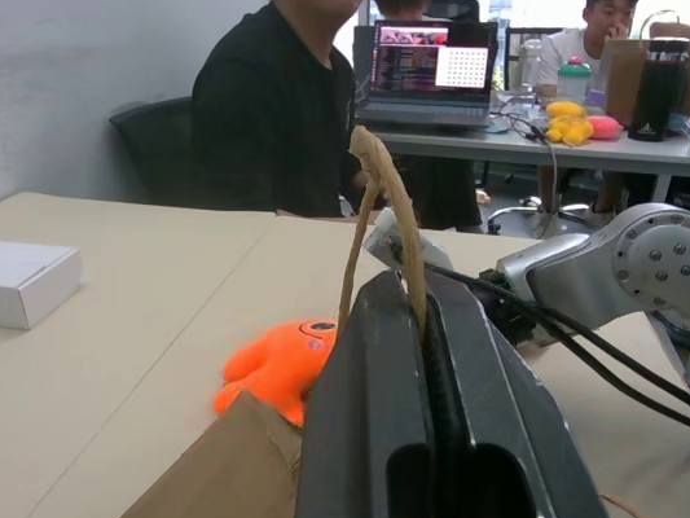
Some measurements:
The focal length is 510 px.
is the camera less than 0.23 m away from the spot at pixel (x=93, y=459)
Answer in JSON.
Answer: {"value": false}
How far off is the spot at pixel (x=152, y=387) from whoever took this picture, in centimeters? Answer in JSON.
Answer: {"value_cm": 41.2}
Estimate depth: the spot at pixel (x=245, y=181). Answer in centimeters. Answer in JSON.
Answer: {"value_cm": 85.2}
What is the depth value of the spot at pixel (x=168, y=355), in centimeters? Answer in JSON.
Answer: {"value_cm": 45.0}
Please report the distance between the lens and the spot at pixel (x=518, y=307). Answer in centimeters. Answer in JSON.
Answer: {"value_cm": 32.3}
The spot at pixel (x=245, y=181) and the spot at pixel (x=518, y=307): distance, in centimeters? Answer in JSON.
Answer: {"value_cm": 61.8}
